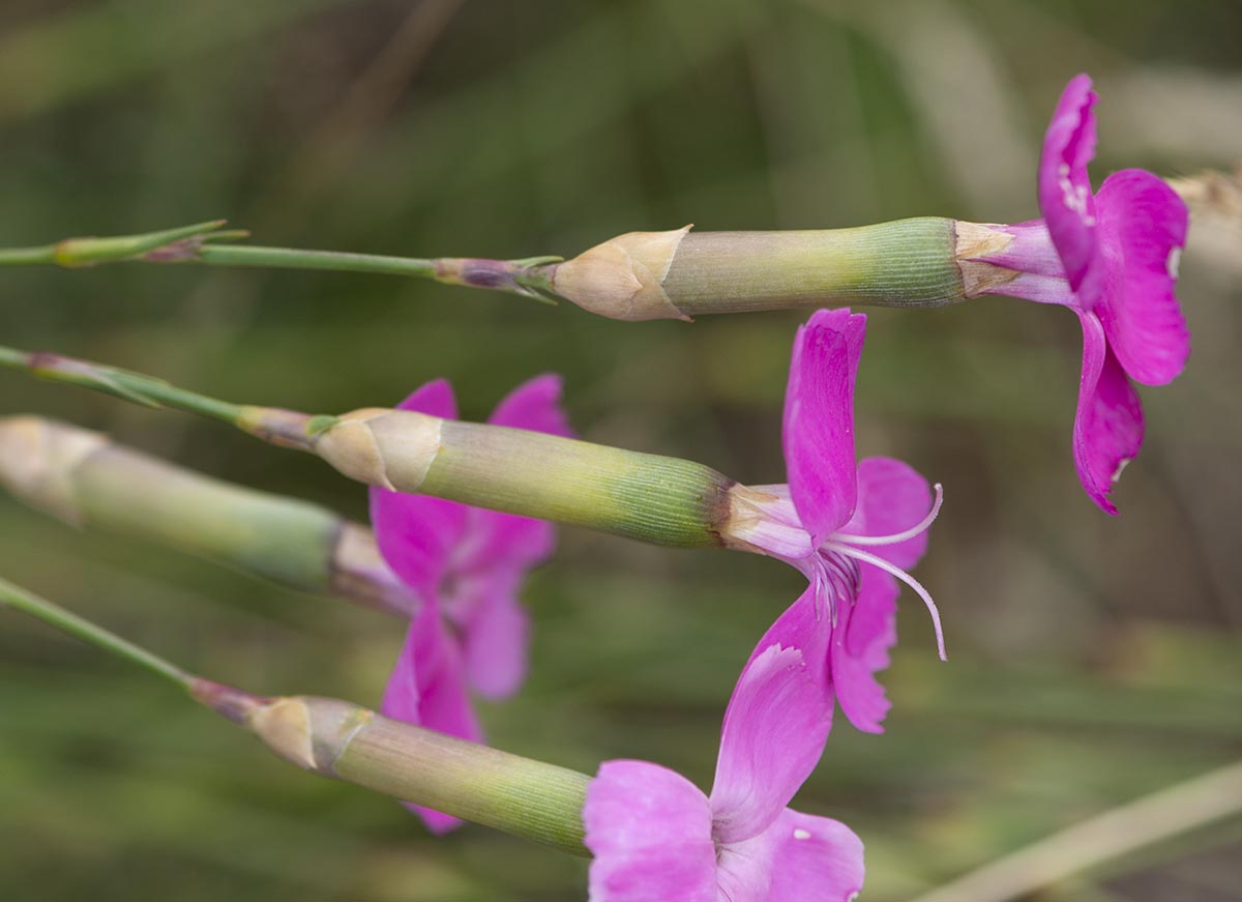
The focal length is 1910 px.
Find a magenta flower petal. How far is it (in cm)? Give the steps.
Location: (824, 418)
Edge pixels: (816, 543), (828, 312)
Apparent span = √((828 − 816)² + (543 − 312)²) = 231 px
Real span ≈ 1.3 cm
Distance = focal length × real span ÷ apparent span = 1910 × 1.3 ÷ 231 = 10.7 cm
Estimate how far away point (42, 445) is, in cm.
14.0
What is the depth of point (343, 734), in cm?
12.0
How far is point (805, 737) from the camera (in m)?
0.114
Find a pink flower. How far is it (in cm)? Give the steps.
Location: (464, 580)
Edge pixels: (426, 822), (520, 386)
Apparent span = √((520 − 426)² + (822 − 386)²) = 446 px
Real span ≈ 3.2 cm
Distance = focal length × real span ÷ apparent span = 1910 × 3.2 ÷ 446 = 13.7 cm
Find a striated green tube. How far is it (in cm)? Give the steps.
Location: (533, 476)
Edge pixels: (321, 435), (727, 514)
Apparent span = √((727 − 321)² + (514 − 435)²) = 414 px
Real span ≈ 2.5 cm
Distance = focal length × real span ÷ apparent span = 1910 × 2.5 ÷ 414 = 11.5 cm
